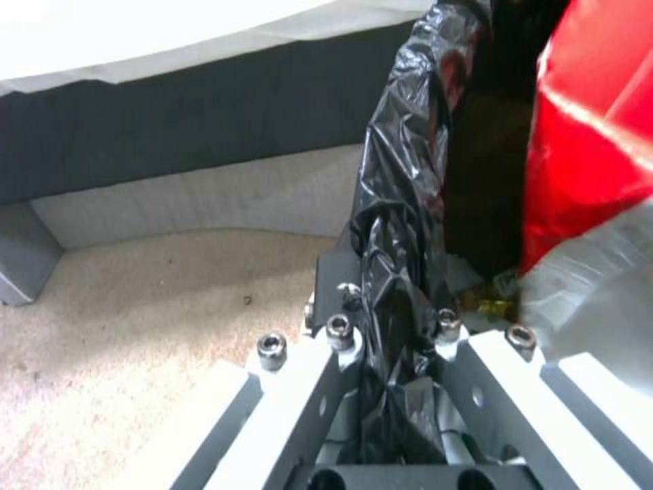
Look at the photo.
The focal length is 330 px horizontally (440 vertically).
Pixel [94, 370] sits 56.6 cm from the camera.
Of pixel [30, 24] and pixel [14, 264], the one farther from the camera is pixel [14, 264].
The straight-line distance between pixel [30, 24] and pixel [94, 370] is 40.6 cm.
In this image, the depth of pixel [118, 70] is roughly 37.8 cm.
The camera sees pixel [107, 261] at a depth of 72.2 cm.
The nearer to the camera, of pixel [189, 51] and pixel [366, 85], is pixel [189, 51].
